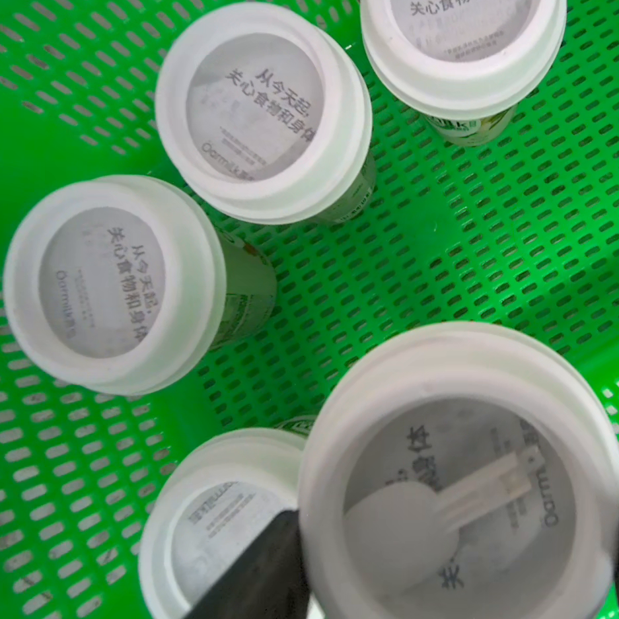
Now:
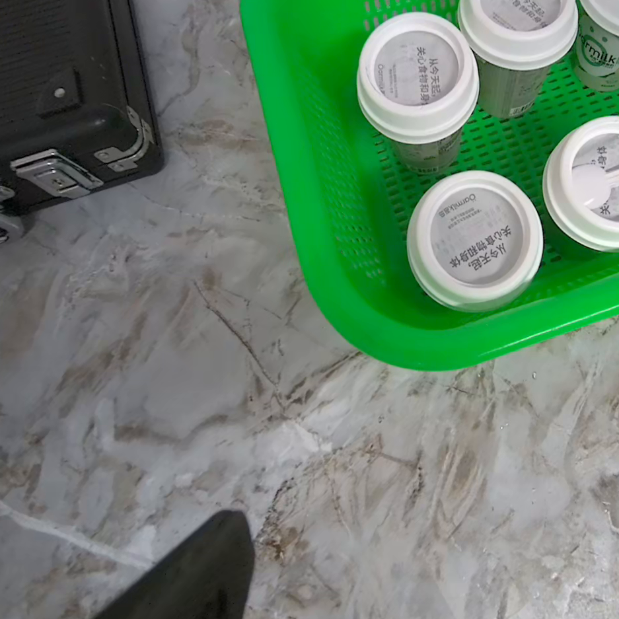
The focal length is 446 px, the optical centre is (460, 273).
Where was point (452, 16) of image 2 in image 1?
hidden
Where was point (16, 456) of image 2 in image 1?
out of view
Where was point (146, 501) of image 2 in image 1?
out of view
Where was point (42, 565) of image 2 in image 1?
out of view
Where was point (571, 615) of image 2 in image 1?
out of view
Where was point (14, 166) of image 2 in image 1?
out of view
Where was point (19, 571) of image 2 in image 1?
out of view
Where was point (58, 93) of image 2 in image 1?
out of view
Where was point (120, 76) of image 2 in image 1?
out of view
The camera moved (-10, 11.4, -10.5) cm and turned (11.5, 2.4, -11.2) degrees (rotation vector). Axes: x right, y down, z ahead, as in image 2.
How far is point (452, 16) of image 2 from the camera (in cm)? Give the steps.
Same point in image 1: hidden, so can't triangulate
Estimated depth ~ 32.3 cm
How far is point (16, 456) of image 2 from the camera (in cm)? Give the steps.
Same point in image 1: out of view, so can't triangulate
Estimated depth ~ 27.2 cm
